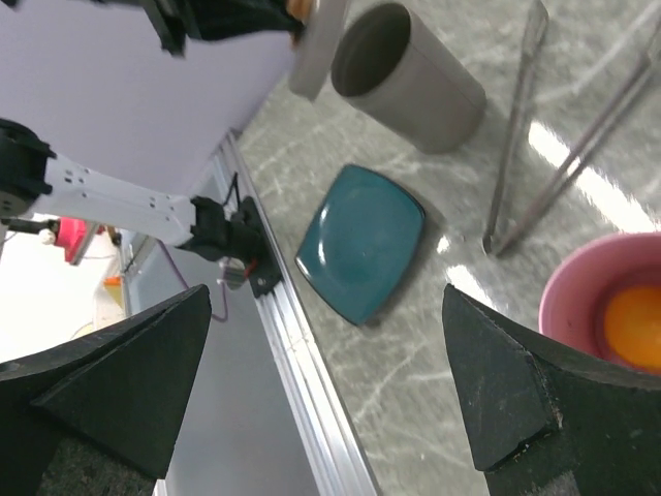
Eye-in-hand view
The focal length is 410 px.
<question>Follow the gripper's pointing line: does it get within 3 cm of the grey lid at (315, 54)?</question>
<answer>yes</answer>
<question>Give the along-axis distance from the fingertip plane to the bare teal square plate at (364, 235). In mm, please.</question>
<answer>278 mm</answer>
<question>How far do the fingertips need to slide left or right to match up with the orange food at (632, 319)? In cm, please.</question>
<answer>right by 23.0 cm</answer>
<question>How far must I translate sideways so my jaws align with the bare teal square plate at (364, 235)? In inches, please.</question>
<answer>right by 1.5 in</answer>
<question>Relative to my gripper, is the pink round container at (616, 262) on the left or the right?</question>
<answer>right</answer>
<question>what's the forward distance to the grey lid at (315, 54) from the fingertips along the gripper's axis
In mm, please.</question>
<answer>213 mm</answer>
